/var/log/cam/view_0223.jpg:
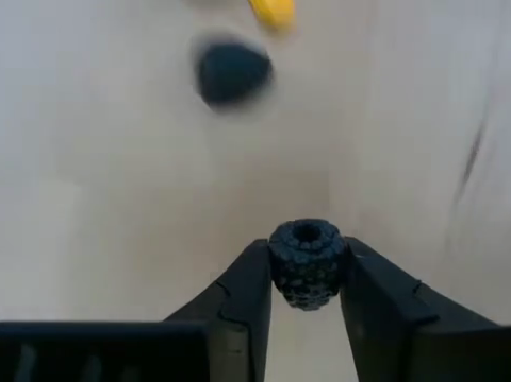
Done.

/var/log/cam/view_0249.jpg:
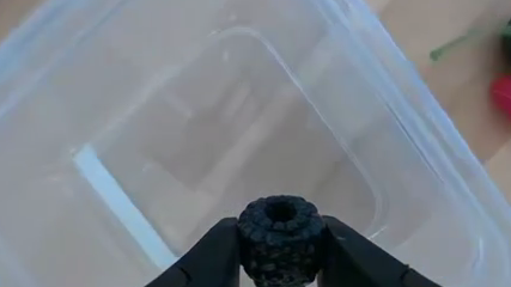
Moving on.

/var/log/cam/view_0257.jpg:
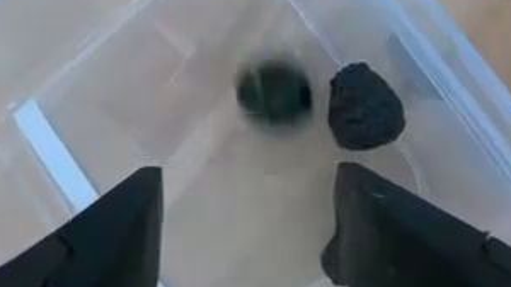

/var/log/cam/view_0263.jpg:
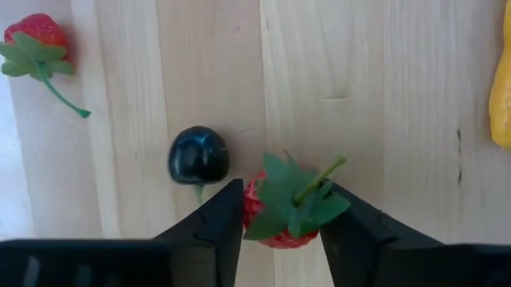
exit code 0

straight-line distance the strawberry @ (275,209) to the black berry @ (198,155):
4 centimeters.
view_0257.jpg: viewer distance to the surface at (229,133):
20 centimeters.
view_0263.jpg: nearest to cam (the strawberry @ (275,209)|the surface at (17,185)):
The strawberry @ (275,209).
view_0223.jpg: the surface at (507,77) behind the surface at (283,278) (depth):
4 centimeters.
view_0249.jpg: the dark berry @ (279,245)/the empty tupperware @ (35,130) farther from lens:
The empty tupperware.
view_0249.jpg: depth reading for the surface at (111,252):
20 centimeters.
